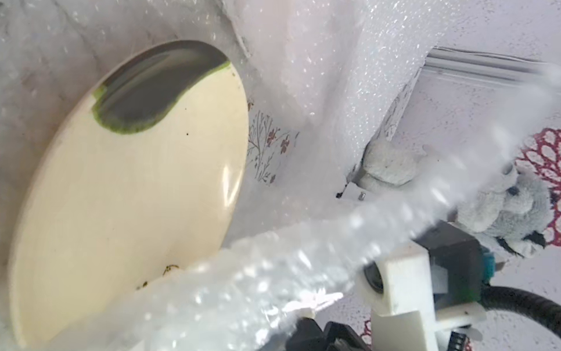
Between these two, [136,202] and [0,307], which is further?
[136,202]

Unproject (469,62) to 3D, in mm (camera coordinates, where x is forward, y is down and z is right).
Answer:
(915, -212, 346)

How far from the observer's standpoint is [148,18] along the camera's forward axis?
0.14 meters

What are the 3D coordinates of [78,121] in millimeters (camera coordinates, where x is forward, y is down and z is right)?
(112, -16, -64)

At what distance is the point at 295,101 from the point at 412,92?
2.337ft

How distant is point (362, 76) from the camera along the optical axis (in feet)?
1.38

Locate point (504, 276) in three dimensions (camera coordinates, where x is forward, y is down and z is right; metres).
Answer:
(0.839, 0.159, 0.359)

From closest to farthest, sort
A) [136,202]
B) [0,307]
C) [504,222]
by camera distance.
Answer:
[0,307]
[136,202]
[504,222]

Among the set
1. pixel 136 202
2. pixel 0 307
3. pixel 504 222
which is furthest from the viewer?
pixel 504 222

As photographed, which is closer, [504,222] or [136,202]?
[136,202]

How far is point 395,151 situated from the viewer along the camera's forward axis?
663mm

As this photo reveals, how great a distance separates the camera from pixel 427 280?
19.4 cm

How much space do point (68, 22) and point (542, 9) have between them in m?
0.85

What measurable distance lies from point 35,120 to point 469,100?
0.93 metres

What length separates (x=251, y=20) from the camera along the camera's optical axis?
20.1cm

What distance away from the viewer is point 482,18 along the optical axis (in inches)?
33.15

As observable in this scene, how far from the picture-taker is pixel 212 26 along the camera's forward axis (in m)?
0.18

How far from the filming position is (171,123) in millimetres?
154

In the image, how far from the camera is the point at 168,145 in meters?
0.16

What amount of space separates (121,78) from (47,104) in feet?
0.09

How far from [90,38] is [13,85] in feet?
0.10

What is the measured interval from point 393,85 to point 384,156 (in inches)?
5.31
